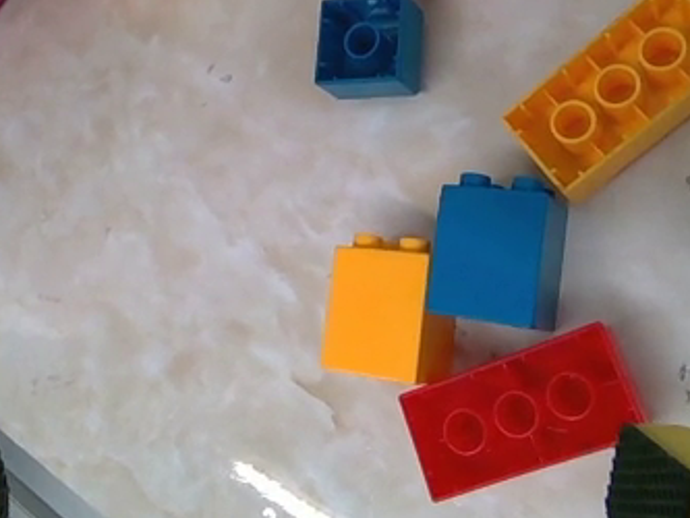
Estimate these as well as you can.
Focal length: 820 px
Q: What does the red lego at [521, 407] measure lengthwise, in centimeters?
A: approx. 6.4 cm
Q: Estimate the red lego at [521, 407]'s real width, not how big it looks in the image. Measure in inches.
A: approx. 1.2 in
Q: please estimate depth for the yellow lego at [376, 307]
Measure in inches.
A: approx. 9.7 in
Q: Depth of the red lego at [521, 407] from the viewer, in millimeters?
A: approx. 229 mm
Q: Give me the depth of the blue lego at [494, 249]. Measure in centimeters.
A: approx. 23.3 cm
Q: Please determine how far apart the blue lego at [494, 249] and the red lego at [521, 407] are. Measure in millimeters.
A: approx. 45 mm
